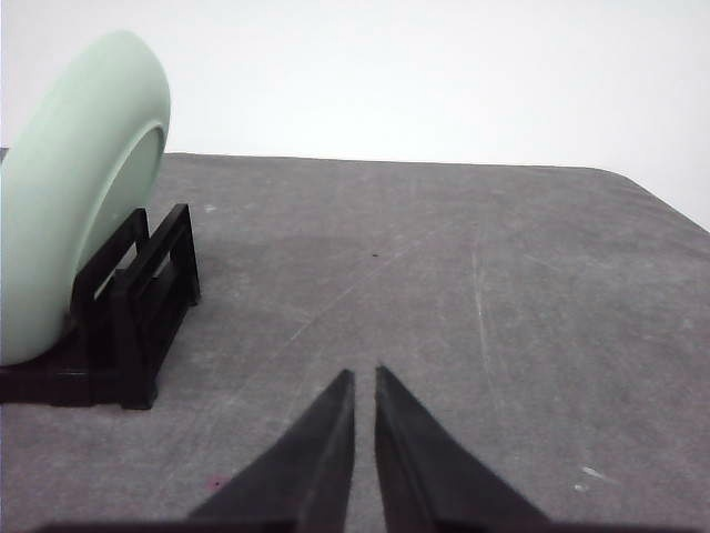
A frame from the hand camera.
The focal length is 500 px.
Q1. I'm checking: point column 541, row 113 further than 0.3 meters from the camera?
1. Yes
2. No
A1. 1

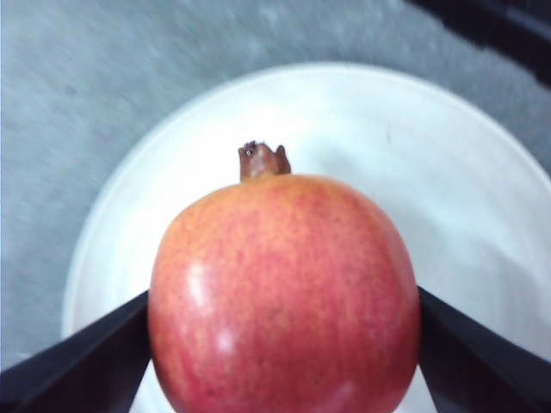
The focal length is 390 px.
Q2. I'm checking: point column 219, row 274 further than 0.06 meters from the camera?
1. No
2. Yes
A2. 2

